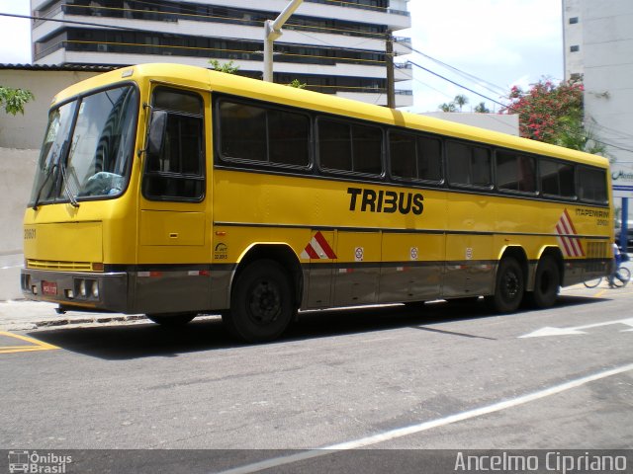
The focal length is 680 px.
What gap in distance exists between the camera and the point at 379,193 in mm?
10539

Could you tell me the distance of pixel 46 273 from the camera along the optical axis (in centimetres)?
828

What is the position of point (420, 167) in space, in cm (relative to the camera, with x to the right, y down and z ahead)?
(176, -117, 1146)

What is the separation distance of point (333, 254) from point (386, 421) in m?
4.48

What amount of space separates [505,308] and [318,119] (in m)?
5.99

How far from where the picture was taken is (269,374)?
7.02 meters

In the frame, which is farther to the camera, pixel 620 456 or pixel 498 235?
pixel 498 235

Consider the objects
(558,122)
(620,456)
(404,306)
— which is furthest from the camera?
(558,122)

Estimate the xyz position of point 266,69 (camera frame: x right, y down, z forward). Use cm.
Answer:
(-110, -371, 1506)

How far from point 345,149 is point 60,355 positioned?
486 cm

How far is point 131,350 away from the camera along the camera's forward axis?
8.37 metres

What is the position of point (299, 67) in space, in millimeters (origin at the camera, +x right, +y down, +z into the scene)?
(-1488, -14578, 58562)

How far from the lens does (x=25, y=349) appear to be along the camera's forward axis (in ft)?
26.8

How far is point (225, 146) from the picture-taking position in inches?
336

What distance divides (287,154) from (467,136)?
15.0ft

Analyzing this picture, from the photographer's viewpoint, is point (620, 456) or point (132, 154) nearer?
point (620, 456)

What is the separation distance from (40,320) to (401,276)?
5.82 metres

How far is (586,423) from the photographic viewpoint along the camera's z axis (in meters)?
5.73

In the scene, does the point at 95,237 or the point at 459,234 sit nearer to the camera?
the point at 95,237

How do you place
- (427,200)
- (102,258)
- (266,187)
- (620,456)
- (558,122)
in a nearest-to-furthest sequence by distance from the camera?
(620,456)
(102,258)
(266,187)
(427,200)
(558,122)

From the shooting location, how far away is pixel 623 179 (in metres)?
22.2

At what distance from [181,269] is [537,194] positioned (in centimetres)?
870

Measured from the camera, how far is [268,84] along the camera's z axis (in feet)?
30.3
